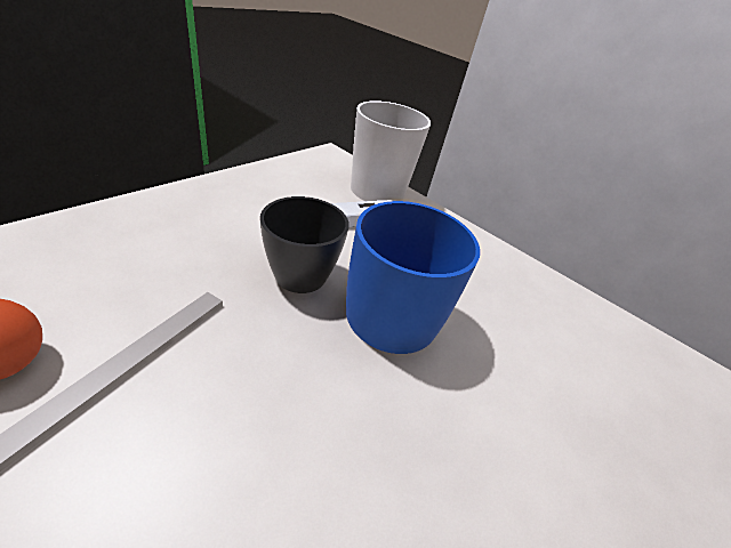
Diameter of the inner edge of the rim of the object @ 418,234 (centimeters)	7 cm
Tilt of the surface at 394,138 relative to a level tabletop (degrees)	86°
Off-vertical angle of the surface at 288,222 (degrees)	10°
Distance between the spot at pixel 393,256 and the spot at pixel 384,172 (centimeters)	11 cm
